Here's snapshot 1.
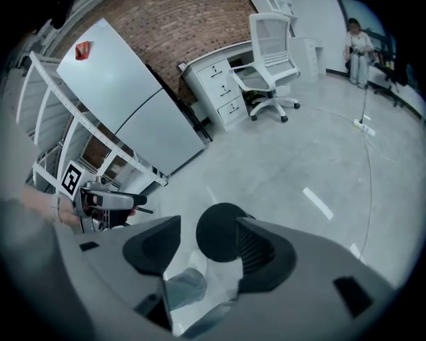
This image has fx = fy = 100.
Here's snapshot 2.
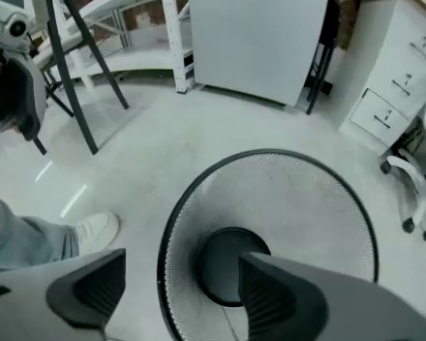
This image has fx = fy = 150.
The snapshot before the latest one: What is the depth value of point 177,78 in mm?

936 mm

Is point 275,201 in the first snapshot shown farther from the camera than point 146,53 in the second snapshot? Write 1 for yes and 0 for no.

0

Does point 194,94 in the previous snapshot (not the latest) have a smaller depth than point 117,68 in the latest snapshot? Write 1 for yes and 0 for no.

0

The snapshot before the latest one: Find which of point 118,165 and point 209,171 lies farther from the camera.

Point 118,165

